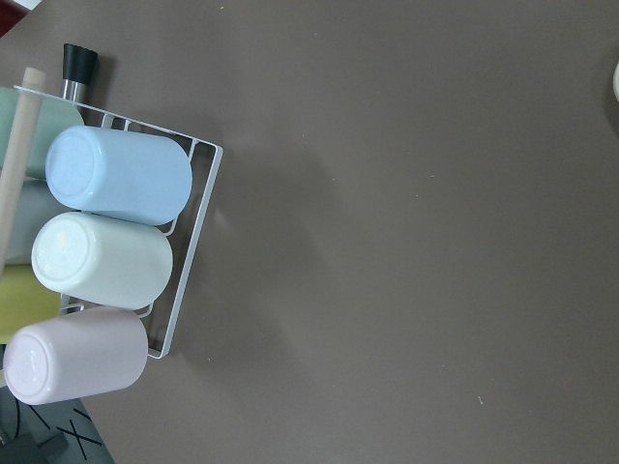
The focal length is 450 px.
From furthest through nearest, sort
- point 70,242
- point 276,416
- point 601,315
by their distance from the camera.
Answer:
point 276,416 > point 601,315 > point 70,242

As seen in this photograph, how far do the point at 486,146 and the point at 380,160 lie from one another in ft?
0.30

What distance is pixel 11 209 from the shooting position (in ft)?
0.99

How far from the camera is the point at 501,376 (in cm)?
39.6

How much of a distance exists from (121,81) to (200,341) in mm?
280

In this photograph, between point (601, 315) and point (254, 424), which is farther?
point (254, 424)

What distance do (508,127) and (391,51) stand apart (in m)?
0.12

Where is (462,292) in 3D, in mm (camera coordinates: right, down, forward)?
(136, 51, 400)

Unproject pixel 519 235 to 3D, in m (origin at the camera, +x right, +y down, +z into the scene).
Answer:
(0.181, 0.001, 0.388)

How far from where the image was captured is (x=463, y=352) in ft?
1.32

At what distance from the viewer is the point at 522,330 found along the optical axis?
1.283ft

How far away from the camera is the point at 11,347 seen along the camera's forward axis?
0.32m

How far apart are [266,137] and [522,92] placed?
0.23 metres

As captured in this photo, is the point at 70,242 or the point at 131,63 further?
the point at 131,63

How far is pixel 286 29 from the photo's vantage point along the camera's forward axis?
42.5 cm

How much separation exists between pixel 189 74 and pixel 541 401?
17.57 inches

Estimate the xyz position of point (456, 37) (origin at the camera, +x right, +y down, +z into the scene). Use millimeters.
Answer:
(129, -173, 393)

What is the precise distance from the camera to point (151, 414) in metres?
0.47

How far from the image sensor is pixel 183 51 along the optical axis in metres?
0.45

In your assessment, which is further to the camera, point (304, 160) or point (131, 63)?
point (131, 63)

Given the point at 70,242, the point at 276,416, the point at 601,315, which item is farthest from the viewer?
the point at 276,416

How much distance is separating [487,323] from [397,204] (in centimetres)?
13.2

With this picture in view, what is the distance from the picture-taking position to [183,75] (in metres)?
0.45
